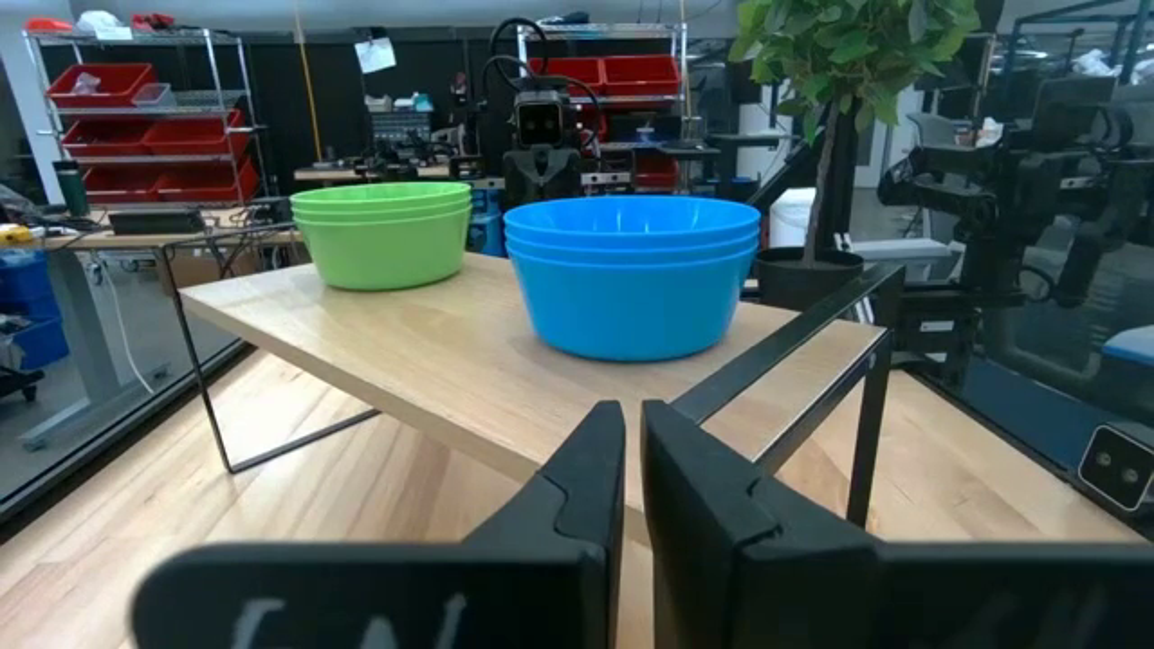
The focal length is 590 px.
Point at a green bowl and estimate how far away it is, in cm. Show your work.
Position in the image: (383, 255)
Edge pixels: (313, 257), (464, 247)
Apparent size = sqrt((464 - 313)^2 + (257 - 247)^2) = 151 px
Real size ≈ 9.6 cm
Depth = focal length * real size / apparent size = 590 * 9.6 / 151 = 37.5 cm
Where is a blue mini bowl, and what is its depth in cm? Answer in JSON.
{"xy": [554, 253], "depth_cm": 23.3}
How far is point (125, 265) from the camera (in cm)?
366.7
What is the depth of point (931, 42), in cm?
53.3
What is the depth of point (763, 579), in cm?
5.5
